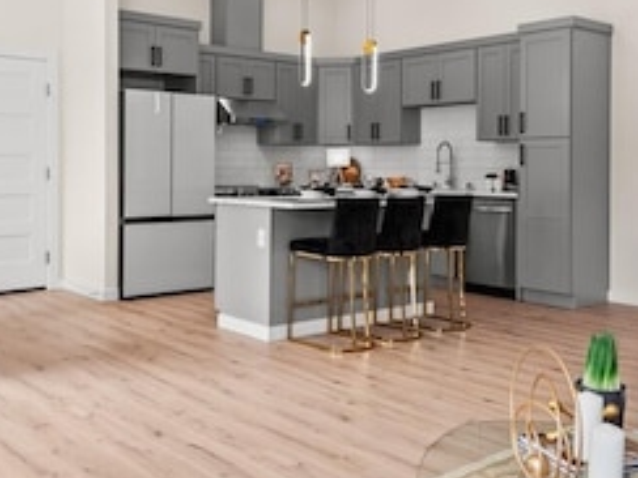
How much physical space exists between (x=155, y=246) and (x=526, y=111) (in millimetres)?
3396

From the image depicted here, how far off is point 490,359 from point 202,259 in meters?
3.04

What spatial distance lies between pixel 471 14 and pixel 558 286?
2822 millimetres

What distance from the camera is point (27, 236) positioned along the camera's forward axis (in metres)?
6.64

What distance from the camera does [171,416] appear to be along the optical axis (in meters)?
3.63

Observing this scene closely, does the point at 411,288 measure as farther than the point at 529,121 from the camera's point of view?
No

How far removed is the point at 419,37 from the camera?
8.12m

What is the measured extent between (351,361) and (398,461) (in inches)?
58.3

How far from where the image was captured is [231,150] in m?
8.07

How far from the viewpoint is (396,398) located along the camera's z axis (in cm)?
398

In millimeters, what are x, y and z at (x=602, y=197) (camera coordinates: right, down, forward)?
(2365, -381, 6749)

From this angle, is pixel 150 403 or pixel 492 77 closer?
pixel 150 403

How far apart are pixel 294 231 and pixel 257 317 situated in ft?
2.05

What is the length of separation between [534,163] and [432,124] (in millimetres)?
1524

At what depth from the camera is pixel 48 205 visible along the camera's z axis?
265 inches

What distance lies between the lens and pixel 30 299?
6.39m

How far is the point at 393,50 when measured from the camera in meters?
8.15

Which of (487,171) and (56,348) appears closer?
(56,348)

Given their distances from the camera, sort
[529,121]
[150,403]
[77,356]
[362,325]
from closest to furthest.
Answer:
[150,403]
[77,356]
[362,325]
[529,121]

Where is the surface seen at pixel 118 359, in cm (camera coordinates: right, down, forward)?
(-120, 70, 458)

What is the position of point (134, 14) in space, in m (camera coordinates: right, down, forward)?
(-1.65, -2.00, 6.59)

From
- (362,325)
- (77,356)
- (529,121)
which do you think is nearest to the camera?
(77,356)

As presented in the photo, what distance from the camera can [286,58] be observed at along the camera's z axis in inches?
313
